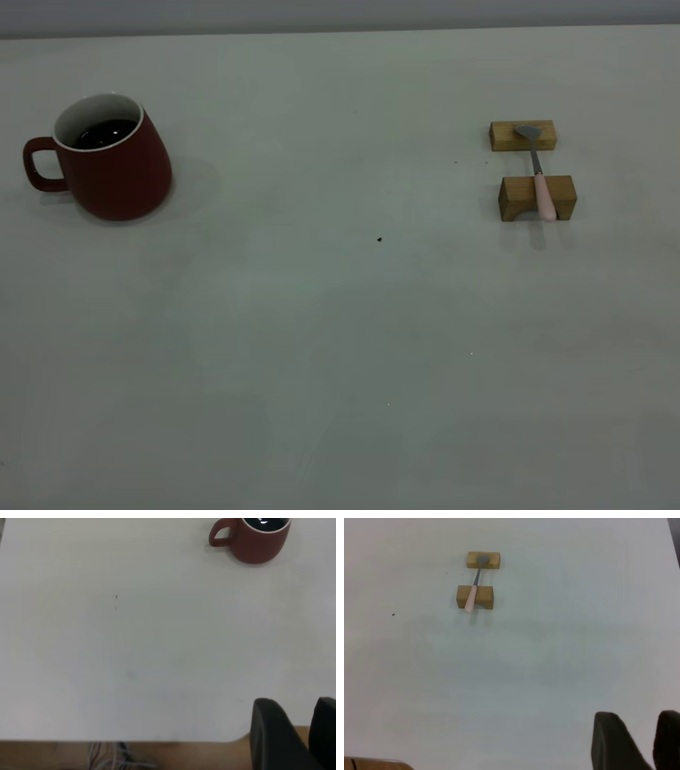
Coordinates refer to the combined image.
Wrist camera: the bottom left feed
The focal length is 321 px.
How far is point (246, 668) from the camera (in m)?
0.504
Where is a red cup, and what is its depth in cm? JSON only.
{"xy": [255, 539], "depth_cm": 48.5}
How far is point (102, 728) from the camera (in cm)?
48.5
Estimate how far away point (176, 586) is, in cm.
54.6
